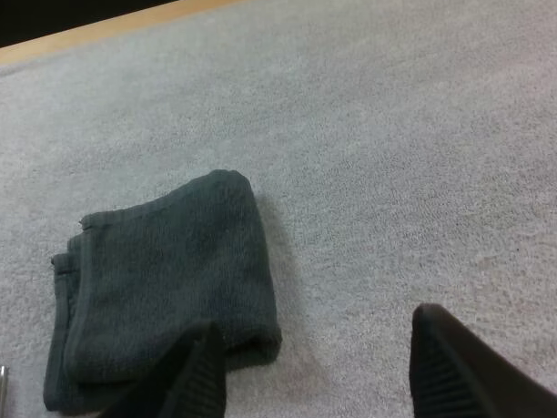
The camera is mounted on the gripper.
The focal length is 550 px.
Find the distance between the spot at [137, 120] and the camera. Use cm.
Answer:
Estimated at 52.6 cm.
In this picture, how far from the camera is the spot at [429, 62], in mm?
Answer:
It's roughly 522 mm from the lens.
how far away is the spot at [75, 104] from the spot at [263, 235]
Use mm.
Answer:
About 287 mm, straight-line.
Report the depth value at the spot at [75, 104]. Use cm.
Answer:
Estimated at 56.0 cm.
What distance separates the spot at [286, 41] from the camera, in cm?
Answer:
It's about 58.3 cm away.
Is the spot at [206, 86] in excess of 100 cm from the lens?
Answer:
No.
